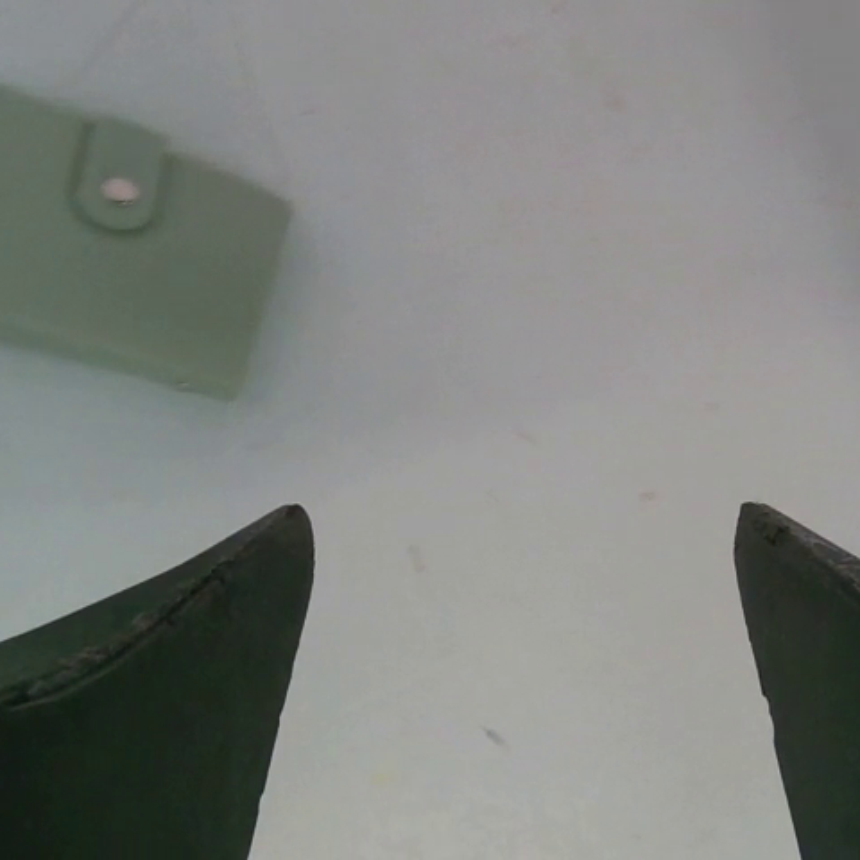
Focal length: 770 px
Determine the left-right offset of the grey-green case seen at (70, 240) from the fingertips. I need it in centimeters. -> About 14.1 cm left, I think.
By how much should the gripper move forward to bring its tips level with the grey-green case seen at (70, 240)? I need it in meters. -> 0.116 m or so.
